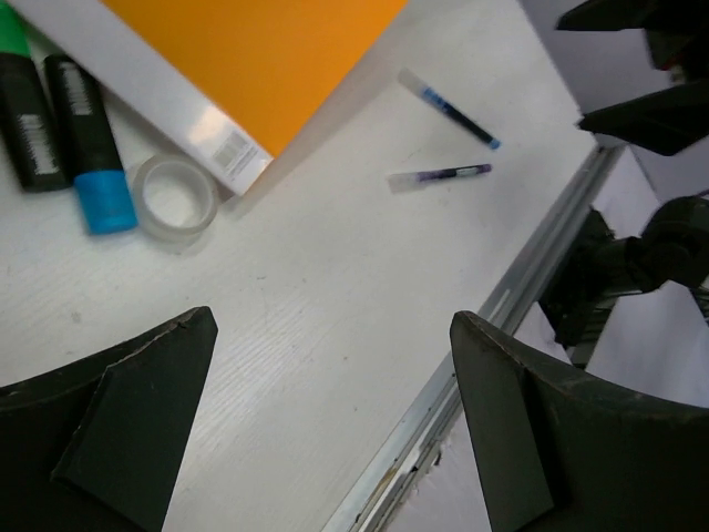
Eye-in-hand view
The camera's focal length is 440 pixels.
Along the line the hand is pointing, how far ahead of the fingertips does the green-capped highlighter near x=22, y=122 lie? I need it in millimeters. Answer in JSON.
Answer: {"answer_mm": 119}
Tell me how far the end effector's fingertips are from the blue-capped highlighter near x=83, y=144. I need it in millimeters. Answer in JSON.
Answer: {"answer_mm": 188}
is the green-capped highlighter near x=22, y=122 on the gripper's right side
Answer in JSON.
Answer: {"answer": false}
